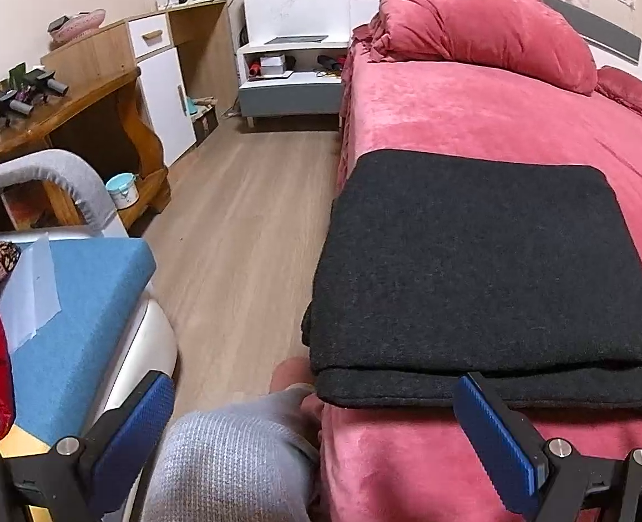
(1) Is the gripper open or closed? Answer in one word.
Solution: Open
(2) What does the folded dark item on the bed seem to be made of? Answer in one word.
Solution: Fabric
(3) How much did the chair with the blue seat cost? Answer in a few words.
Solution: The photo can't tell.
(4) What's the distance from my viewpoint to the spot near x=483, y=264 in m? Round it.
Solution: 0.22 m
